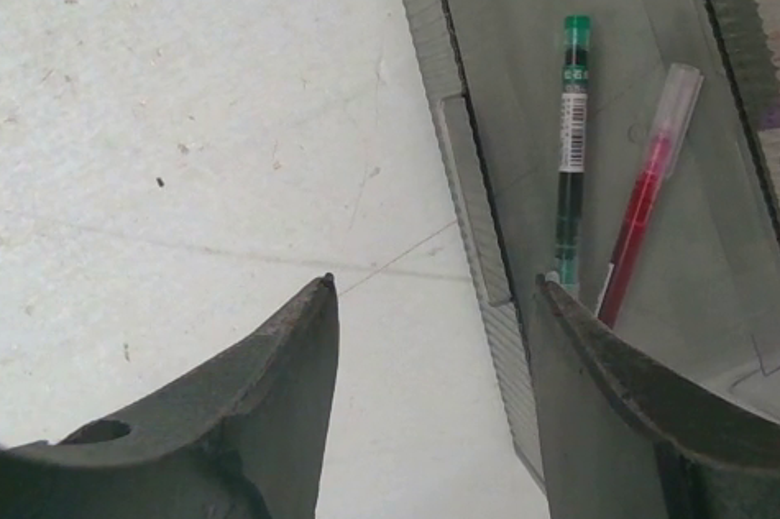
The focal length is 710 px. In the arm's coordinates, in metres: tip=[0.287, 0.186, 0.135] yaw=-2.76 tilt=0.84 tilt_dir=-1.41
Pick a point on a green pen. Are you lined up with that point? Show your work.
Green pen: pixel (577, 23)
Going straight down, the gripper lands at: (356, 230)
Offset right in the picture ≈ 0.082 m
Offset up in the picture ≈ 0.078 m
Picture right, in the arm's axes = (cos(yaw), sin(yaw)) = (cos(-2.76), sin(-2.76)) = (-0.928, -0.372)
Picture up, in the arm's axes = (-sin(yaw), cos(yaw)) = (0.372, -0.928)
Move = offset right × picture right + offset up × picture up = 0.082 × (-0.928, -0.372) + 0.078 × (0.372, -0.928) = (-0.047, -0.103) m
Goal = tip + move = (0.287, 0.186) + (-0.047, -0.103) = (0.240, 0.083) m
Distance to move = √((-0.047)² + (-0.103)²) = 0.113 m
Lined up (within 0.02 m)? 0.113 ≥ 0.02, so no
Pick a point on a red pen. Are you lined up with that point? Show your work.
Red pen: pixel (683, 76)
Going straight down, the gripper lands at: (356, 230)
Offset right in the picture ≈ 0.127 m
Offset up in the picture ≈ 0.060 m
Picture right, in the arm's axes = (cos(yaw), sin(yaw)) = (cos(-2.76), sin(-2.76)) = (-0.928, -0.372)
Picture up, in the arm's axes = (-sin(yaw), cos(yaw)) = (0.372, -0.928)
Move = offset right × picture right + offset up × picture up = 0.127 × (-0.928, -0.372) + 0.060 × (0.372, -0.928) = (-0.096, -0.103) m
Goal = tip + move = (0.287, 0.186) + (-0.096, -0.103) = (0.191, 0.083) m
Distance to move = √((-0.096)² + (-0.103)²) = 0.141 m
Lined up (within 0.02 m)? 0.141 ≥ 0.02, so no
